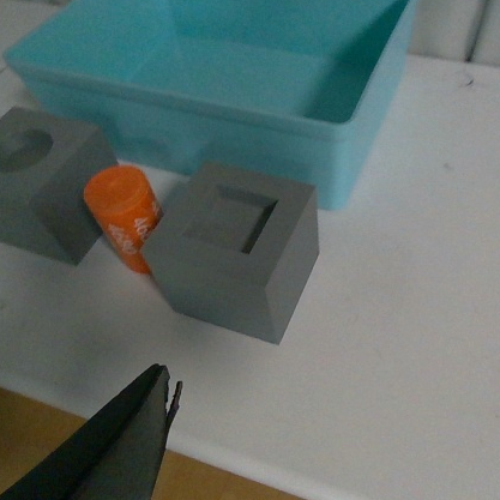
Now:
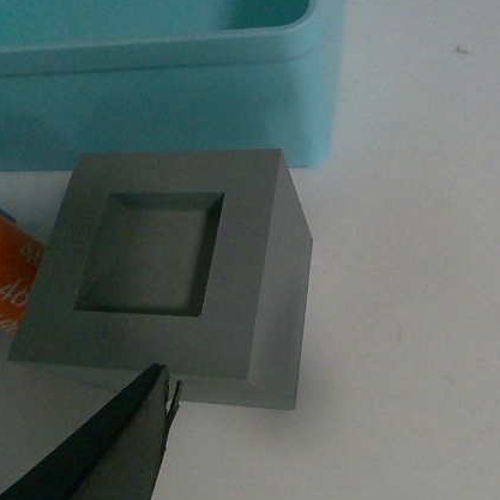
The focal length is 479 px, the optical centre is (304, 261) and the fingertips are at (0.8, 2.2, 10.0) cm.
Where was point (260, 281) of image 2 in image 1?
[285, 245]
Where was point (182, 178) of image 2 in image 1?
[257, 187]
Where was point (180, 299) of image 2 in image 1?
[239, 246]
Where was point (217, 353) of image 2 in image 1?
[253, 271]
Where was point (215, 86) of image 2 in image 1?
[286, 145]
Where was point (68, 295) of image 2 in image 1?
[181, 228]
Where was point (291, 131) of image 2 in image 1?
[325, 183]
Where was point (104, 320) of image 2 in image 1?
[198, 244]
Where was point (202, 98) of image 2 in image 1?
[276, 149]
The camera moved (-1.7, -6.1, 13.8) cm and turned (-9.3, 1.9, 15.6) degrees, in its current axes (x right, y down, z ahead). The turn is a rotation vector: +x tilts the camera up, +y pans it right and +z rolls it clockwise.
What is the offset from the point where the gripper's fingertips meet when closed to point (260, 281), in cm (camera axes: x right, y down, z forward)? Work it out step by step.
Match in image 1: (285, 245)
Lens distortion: small
Without the rotation = (285, 245) rotated by (9.3, -1.9, -15.6) degrees = (254, 175)
Disparity in y = 175 − 281 = -106 px
Pixels from centre = 175 − 261 = -86 px
Depth = (focal length × move down − pixels from centre × move ahead) / disparity = (479 × (-6.1) − (-86) × 13.8) / (-106) = (-2921.9 − (-1186.8)) / (-106) = -1735.1 / (-106) = 16.4 cm
Right of the camera = (x − centre x) × depth / focal length = (260 − 304) × 16.4 / 479 = -1.5 cm
Down from the camera = (y − centre y) × depth / focal length = (281 − 261) × 16.4 / 479 = 0.7 cm
From the fingertips = (right, down, depth) − fingertips = (-1.5, 0.7, 16.4) − (0.8, 2.2, 10.0) = (-2.3, -1.5, 6.4) cm
Between the fingers? no
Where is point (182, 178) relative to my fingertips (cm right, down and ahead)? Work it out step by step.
Match in image 1: (257, 187)
Lens distortion: small
Without the rotation = (257, 187) rotated by (9.3, -1.9, -15.6) degrees = (209, 124)
Disparity in y = 124 − 178 = -54 px
Pixels from centre = 124 − 261 = -137 px
Depth = (focal length × move down − pixels from centre × move ahead) / disparity = (479 × (-6.1) − (-137) × 13.8) / (-54) = (-2921.9 − (-1890.6)) / (-54) = -1031.3 / (-54) = 19.1 cm
Right of the camera = (x − centre x) × depth / focal length = (182 − 304) × 19.1 / 479 = -4.9 cm
Down from the camera = (y − centre y) × depth / focal length = (178 − 261) × 19.1 / 479 = -3.3 cm
From the fingertips = (right, down, depth) − fingertips = (-4.9, -3.3, 19.1) − (0.8, 2.2, 10.0) = (-5.7, -5.5, 9.1) cm
Between the fingers? no
